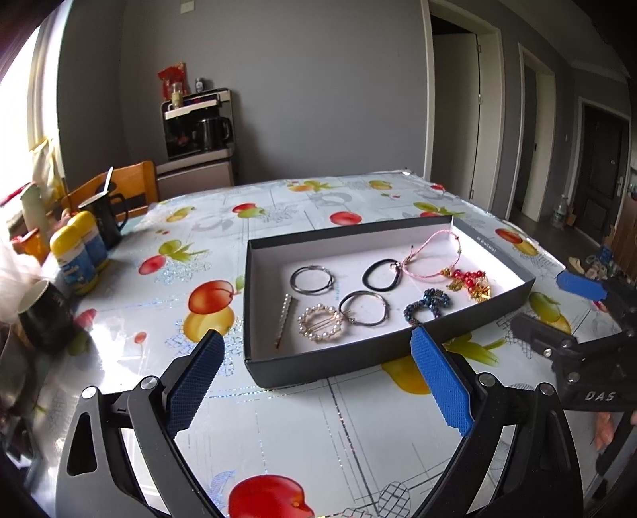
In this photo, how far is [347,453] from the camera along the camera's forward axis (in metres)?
0.125

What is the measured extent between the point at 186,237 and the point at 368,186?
1.417 ft

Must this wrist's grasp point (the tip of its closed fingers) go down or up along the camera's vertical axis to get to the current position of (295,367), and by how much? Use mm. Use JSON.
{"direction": "down", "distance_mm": 36}

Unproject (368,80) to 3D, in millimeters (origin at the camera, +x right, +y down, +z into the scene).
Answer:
(304, -1129, 1186)

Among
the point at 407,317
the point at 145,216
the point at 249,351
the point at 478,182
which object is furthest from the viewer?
the point at 478,182

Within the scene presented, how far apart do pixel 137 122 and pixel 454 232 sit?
164.1cm

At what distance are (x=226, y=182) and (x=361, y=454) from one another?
1134 millimetres

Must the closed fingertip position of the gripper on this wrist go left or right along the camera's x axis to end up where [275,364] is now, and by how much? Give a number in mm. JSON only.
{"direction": "left", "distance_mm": 28}

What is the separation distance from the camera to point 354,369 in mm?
179

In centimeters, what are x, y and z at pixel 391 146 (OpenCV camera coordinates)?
(48.8, -78.8, 146.2)

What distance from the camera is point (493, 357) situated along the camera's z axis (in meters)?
0.171

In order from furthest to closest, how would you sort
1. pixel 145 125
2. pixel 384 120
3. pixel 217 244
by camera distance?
1. pixel 384 120
2. pixel 145 125
3. pixel 217 244

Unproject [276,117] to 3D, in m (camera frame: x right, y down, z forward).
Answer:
(-0.244, -0.841, 1.223)

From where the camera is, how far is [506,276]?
23.7cm

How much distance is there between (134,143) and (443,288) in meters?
1.660

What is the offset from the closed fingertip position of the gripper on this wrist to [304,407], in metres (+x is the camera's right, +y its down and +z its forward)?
(-0.010, 0.070, 0.027)

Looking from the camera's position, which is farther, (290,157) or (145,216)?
(290,157)

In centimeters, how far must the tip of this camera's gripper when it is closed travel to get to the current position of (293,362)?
4.2

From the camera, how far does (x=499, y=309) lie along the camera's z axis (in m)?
0.194

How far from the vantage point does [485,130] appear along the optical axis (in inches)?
65.69

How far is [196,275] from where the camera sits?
0.300m

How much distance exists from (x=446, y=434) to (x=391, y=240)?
25.1 centimetres

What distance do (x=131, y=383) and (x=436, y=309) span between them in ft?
1.000

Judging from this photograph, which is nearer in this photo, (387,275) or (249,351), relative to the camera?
(249,351)

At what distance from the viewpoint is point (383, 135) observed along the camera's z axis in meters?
1.411

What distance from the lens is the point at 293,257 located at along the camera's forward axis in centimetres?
30.3

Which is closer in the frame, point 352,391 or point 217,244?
point 352,391
